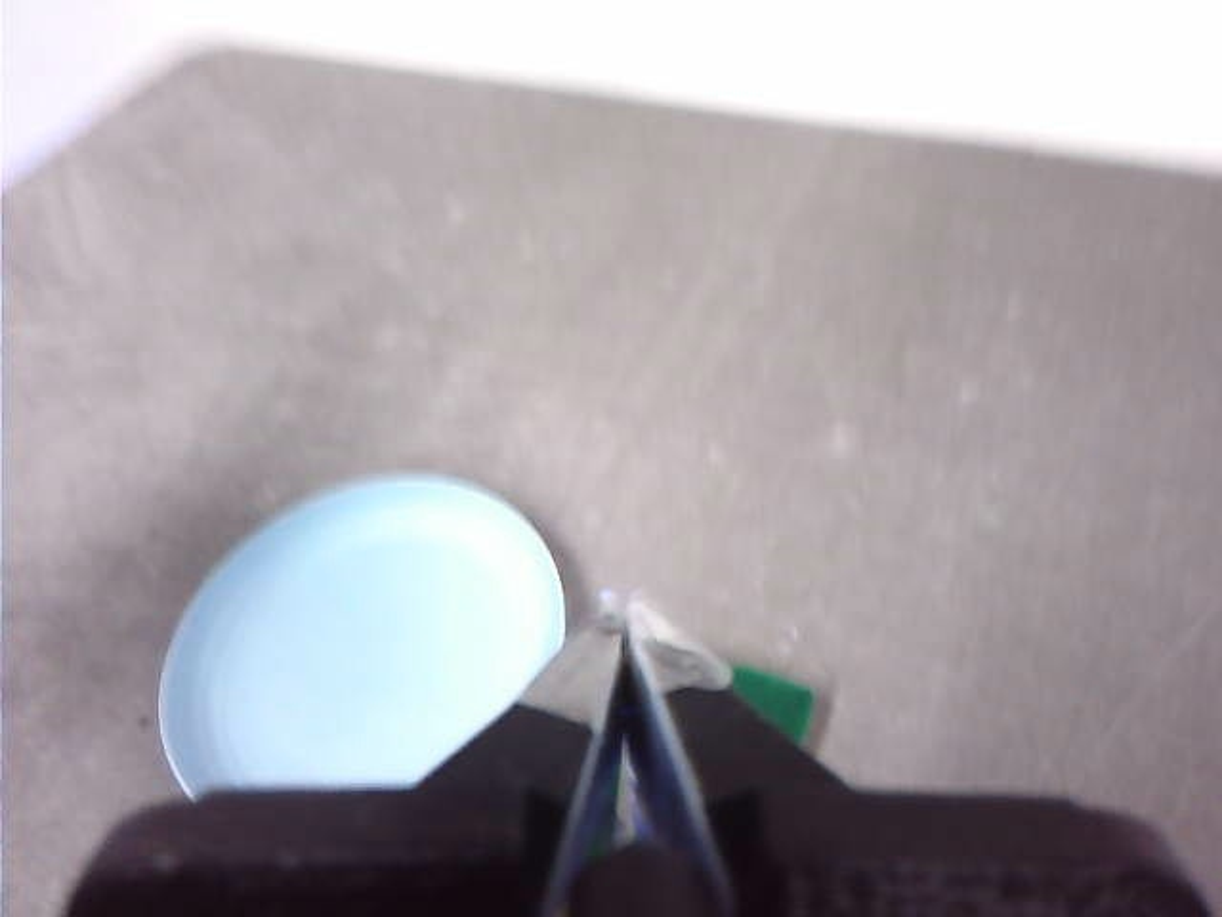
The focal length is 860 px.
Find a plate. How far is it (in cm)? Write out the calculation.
Position in the image: (371, 629)
Edges: (173, 641), (562, 623)
Apparent span = sqrt((562 - 173)^2 + (641 - 623)^2) = 389 px
Actual span ≈ 19.9 cm
Distance = focal length * actual span / apparent span = 860 * 19.9 / 389 = 44.0 cm
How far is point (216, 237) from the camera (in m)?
0.700
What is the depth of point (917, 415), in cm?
51.9
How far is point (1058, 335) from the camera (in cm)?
54.9
